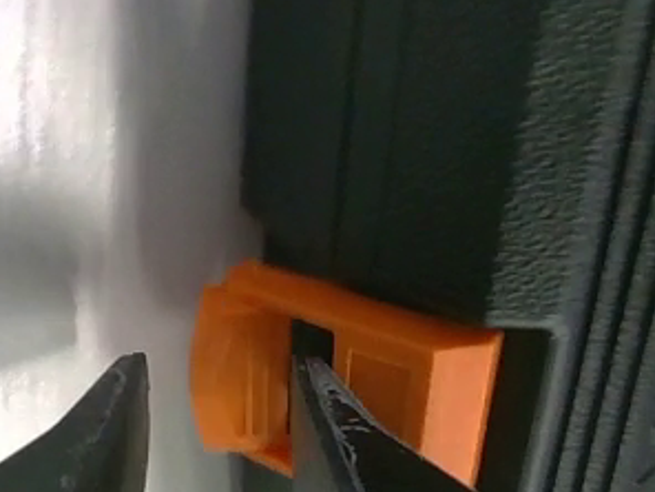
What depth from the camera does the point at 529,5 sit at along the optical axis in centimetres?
12.2

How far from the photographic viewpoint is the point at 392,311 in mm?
146

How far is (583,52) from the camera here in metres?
0.125

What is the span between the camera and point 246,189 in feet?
0.543

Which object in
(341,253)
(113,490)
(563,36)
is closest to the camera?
(113,490)

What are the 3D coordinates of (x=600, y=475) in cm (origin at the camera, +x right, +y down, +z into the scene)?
(5.4, 4.6, 18.1)

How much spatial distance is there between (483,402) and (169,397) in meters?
0.064

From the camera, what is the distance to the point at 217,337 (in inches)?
6.09

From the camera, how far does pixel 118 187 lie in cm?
14.9

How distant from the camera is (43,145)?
0.135 metres

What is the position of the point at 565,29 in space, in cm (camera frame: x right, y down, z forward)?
(3.1, -2.9, 12.3)

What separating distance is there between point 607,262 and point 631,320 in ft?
0.071

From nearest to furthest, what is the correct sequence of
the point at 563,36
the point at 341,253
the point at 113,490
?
the point at 113,490 < the point at 563,36 < the point at 341,253

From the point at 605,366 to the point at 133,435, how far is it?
3.41 inches

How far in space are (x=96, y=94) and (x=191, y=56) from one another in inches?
0.76

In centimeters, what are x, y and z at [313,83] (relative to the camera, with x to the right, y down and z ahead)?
(-0.3, -2.6, 14.6)

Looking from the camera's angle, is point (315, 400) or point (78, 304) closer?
point (315, 400)

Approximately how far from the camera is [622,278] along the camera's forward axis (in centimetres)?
15.5

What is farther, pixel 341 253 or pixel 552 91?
pixel 341 253

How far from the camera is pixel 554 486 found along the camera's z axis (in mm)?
165

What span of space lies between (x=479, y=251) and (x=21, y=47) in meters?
0.074

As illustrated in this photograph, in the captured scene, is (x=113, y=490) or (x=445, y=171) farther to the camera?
(x=445, y=171)
